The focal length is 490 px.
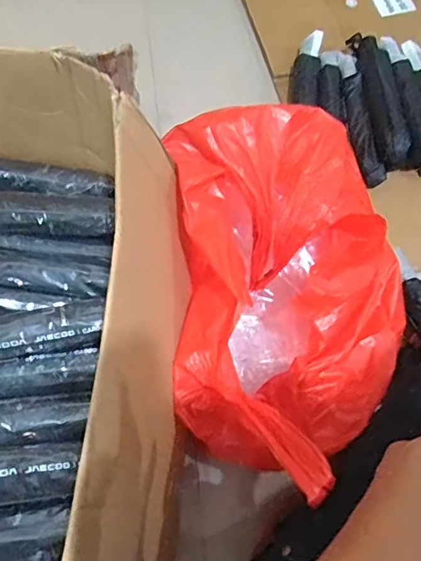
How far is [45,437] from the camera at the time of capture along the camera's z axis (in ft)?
1.72

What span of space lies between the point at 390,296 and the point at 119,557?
1.612ft

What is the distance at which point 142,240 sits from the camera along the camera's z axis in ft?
1.69

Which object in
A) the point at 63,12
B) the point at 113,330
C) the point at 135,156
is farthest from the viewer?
the point at 63,12

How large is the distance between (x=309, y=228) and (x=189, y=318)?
19.8cm

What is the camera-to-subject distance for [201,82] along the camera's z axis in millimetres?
964

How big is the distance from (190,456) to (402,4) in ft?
3.40

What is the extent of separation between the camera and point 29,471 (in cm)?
51.6

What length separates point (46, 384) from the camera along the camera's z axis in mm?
562

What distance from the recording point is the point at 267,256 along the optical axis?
0.69 m

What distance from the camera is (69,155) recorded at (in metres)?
0.69

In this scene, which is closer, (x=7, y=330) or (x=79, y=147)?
(x=7, y=330)

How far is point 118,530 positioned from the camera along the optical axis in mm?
406

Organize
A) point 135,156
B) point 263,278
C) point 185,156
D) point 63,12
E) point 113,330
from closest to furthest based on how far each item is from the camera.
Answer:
point 113,330 → point 135,156 → point 185,156 → point 263,278 → point 63,12

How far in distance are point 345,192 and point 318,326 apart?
0.599ft

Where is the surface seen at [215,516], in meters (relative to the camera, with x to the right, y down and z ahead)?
(0.006, 0.330, 0.692)

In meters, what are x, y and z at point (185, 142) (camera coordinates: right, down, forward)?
(-0.033, -0.183, 0.642)

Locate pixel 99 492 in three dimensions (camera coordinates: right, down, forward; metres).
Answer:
(-0.086, 0.163, 0.378)

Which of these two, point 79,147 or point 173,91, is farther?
point 173,91

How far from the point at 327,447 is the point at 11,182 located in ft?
1.80

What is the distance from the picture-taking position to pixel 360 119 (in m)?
0.89

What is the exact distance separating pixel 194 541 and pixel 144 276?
41.1 centimetres

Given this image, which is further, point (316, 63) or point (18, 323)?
point (316, 63)
